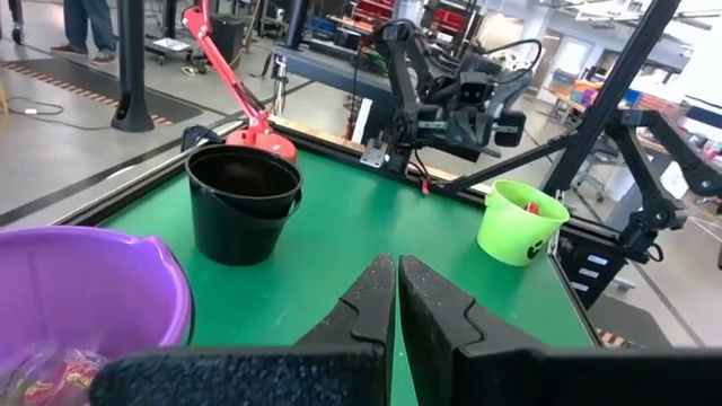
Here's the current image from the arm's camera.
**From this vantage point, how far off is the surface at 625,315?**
2.35 meters.

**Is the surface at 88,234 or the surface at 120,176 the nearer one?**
The surface at 88,234.

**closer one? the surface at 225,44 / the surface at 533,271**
The surface at 533,271.

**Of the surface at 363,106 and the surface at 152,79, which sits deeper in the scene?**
The surface at 152,79.

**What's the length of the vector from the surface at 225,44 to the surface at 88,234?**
4.81 meters.

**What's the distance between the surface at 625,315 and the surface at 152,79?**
4.41 meters.

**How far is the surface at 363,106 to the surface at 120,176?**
1.66 meters.

